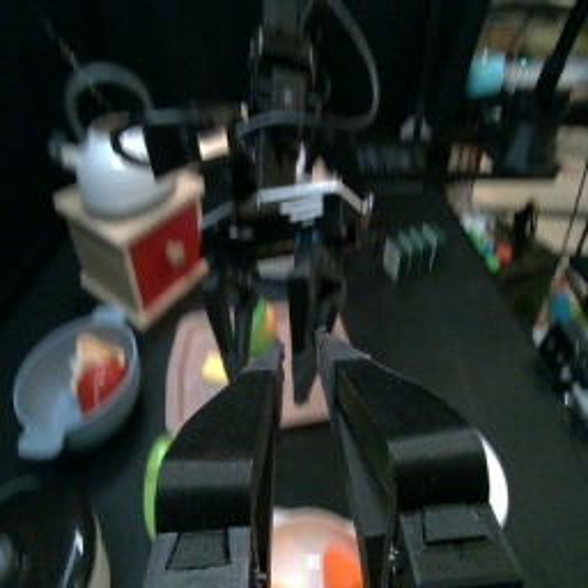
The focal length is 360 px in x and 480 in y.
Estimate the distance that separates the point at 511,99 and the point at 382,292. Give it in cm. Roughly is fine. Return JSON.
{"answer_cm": 36}
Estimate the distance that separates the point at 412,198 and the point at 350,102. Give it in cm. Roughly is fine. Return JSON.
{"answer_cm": 20}
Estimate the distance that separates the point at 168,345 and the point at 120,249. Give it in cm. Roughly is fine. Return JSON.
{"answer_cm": 11}
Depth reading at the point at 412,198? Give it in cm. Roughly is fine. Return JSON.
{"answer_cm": 71}
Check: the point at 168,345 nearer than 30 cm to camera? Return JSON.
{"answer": false}
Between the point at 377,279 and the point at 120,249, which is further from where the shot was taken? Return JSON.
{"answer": "point at 377,279"}
